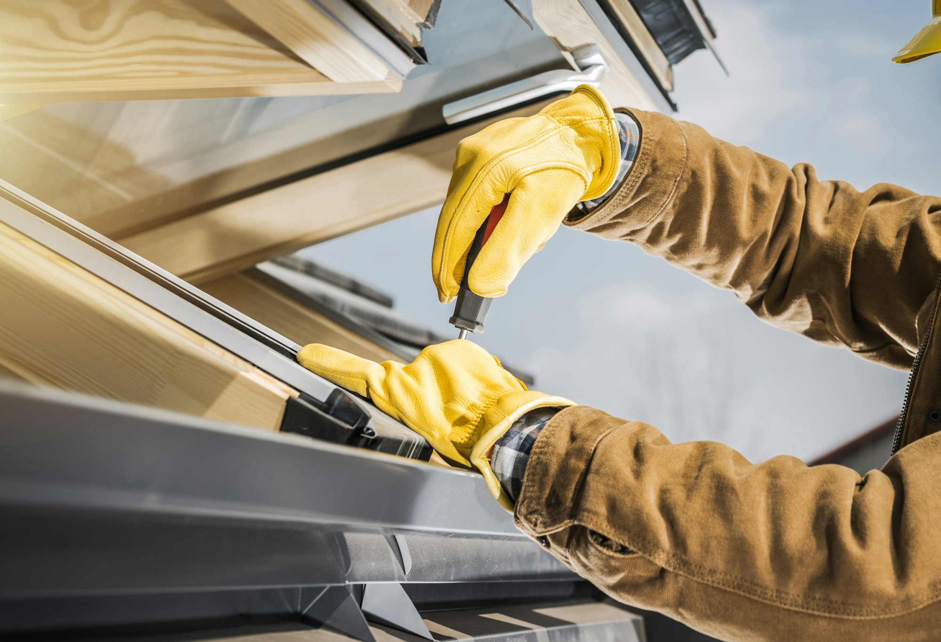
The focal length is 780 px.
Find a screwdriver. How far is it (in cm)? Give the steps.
Pixel: (466, 297)
Edge pixels: (462, 337), (507, 194)
Size in pixels = sqrt((507 - 462)^2 + (337 - 194)^2) = 150 px
Actual size: about 12.3 cm
Distance from the camera = focal length * actual size / size in pixels = 780 * 12.3 / 150 = 64.0 cm
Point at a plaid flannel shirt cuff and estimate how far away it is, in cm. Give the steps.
Pixel: (626, 161)
Edge pixels: (579, 217), (636, 122)
Size in pixels = sqrt((636 - 579)^2 + (217 - 122)^2) = 111 px
Actual size: about 10.0 cm
Distance from the camera = focal length * actual size / size in pixels = 780 * 10.0 / 111 = 70.3 cm
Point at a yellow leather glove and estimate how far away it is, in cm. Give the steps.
Pixel: (440, 397)
Edge pixels: (299, 352), (572, 405)
Size in pixels = sqrt((572 - 299)^2 + (405 - 352)^2) = 278 px
Actual size: about 19.3 cm
Distance from the camera = focal length * actual size / size in pixels = 780 * 19.3 / 278 = 54.2 cm
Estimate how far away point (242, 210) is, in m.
1.025
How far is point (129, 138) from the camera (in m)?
0.893
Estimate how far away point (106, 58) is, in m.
0.658
